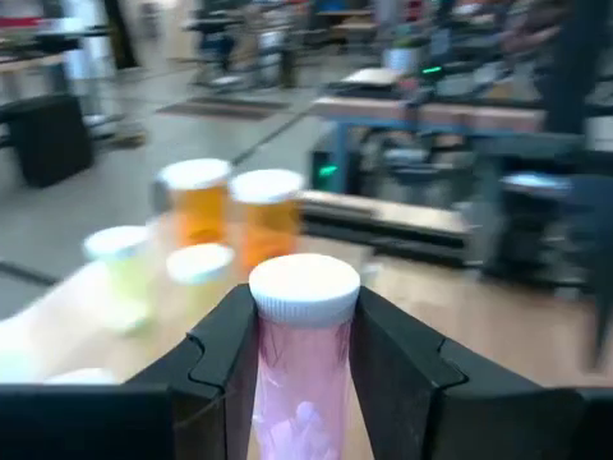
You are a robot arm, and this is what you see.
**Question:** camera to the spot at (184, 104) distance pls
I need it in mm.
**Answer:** 4674 mm

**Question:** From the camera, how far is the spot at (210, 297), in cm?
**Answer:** 20.8 cm

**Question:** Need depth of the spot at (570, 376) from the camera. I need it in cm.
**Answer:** 41.3 cm

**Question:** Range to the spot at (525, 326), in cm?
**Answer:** 47.3 cm

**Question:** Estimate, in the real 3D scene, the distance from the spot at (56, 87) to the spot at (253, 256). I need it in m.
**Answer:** 3.687 m

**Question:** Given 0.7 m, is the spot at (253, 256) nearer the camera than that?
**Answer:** yes

